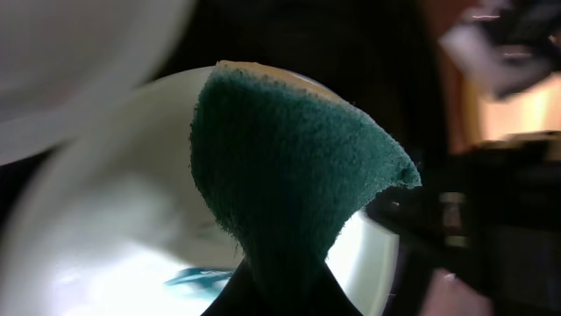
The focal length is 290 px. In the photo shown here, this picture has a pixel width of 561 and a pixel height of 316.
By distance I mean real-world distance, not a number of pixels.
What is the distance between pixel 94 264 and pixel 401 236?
0.489 feet

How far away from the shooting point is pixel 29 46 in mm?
108

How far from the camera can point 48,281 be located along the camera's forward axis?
0.369 ft

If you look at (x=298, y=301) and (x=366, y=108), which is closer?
(x=298, y=301)

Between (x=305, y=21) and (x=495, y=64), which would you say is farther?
(x=305, y=21)

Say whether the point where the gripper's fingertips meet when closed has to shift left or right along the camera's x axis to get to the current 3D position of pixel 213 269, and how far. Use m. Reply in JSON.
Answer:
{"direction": "left", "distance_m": 0.035}

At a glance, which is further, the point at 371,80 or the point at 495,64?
the point at 371,80

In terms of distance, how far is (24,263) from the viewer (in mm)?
109

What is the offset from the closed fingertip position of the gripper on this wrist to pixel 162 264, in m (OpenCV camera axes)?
(-0.056, 0.017, 0.040)

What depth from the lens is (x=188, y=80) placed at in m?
0.14

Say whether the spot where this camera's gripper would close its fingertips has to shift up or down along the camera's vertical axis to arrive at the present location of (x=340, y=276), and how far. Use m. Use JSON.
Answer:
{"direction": "down", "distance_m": 0.047}

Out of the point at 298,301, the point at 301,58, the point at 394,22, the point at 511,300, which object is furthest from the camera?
the point at 394,22

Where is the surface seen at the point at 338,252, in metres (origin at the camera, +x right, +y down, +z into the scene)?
(0.039, 0.064, 0.194)

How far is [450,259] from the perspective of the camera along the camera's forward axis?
12.7 centimetres

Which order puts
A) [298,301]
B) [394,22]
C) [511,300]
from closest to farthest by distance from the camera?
[298,301], [511,300], [394,22]

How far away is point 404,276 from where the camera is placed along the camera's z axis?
0.23 meters

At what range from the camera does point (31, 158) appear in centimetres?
10.9

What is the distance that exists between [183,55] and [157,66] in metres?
0.01

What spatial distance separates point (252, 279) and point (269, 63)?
12.4 centimetres

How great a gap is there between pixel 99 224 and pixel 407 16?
0.25 m

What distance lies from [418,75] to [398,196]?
4.88 inches

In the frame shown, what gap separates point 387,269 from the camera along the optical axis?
21.7 cm

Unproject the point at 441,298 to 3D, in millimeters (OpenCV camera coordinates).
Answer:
(146, 127, 257)

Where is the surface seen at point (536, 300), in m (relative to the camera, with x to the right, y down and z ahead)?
(0.083, 0.046, 0.092)

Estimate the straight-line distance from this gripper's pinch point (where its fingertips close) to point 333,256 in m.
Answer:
0.11

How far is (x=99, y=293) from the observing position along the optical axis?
122mm

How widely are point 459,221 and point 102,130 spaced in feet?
0.52
